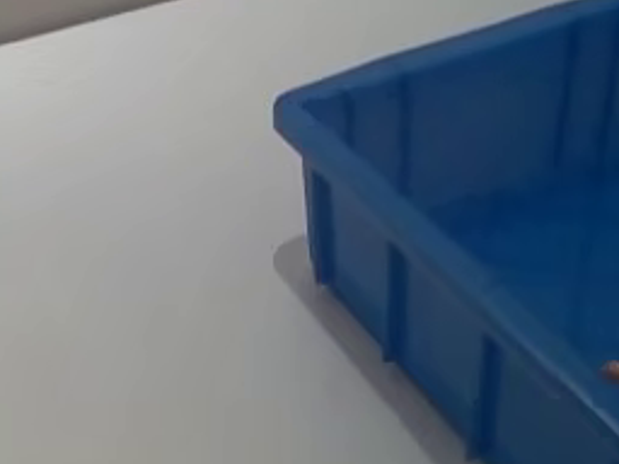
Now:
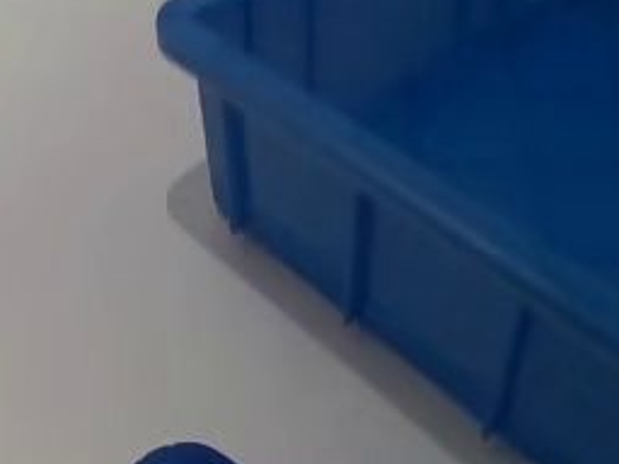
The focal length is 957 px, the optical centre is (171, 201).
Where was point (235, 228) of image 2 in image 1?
[319, 280]
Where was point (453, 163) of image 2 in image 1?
[514, 262]
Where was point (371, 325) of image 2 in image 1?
[404, 366]
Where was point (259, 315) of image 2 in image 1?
[321, 347]
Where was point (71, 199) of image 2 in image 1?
[201, 243]
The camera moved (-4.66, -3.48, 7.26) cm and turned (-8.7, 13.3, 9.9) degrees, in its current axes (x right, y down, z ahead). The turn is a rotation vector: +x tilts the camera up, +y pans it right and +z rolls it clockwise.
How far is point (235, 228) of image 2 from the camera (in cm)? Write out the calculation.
In image 1: (319, 280)
Lens distortion: small
With the camera's turn undone = (319, 280) rotated by (8.7, -13.3, -9.9) degrees = (95, 127)
Disparity in x = 95 - 235 = -140 px
Pixels from centre = 95 - 171 = -76 px
Depth = (focal length * move right - pixels from centre * move ahead) / disparity = (957 * (-4.66) - (-76) * 7.26) / (-140) = (-4459.62 - (-551.76)) / (-140) = -3907.86 / (-140) = 27.9 cm
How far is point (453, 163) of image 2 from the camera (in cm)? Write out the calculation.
In image 1: (514, 262)
Lens distortion: small
With the camera's turn undone = (514, 262) rotated by (8.7, -13.3, -9.9) degrees = (273, 79)
Disparity in x = 273 - 453 = -180 px
Pixels from centre = 273 - 171 = 102 px
Depth = (focal length * move right - pixels from centre * move ahead) / disparity = (957 * (-4.66) - 102 * 7.26) / (-180) = (-4459.62 - 740.52) / (-180) = -5200.14 / (-180) = 28.9 cm
